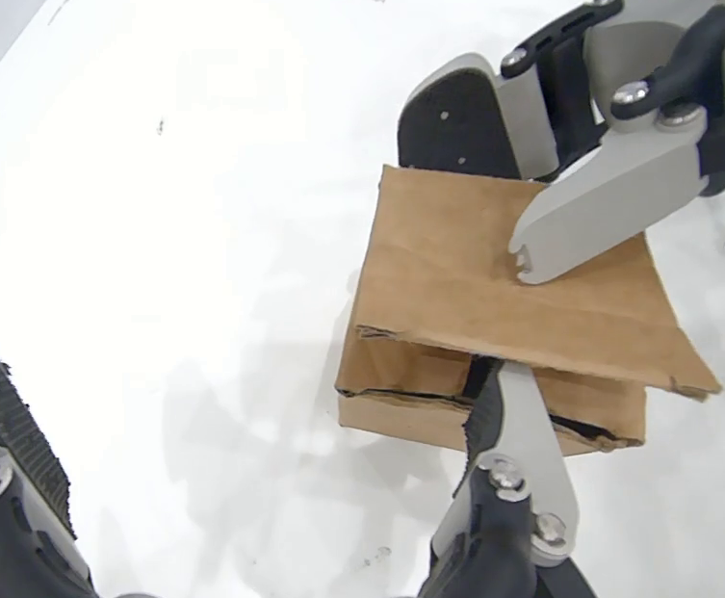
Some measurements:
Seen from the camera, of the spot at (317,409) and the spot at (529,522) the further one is the spot at (317,409).
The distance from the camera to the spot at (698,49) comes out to 4.8 in.
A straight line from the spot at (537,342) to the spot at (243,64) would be 10.3 in long.
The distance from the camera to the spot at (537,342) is 4.3 in.
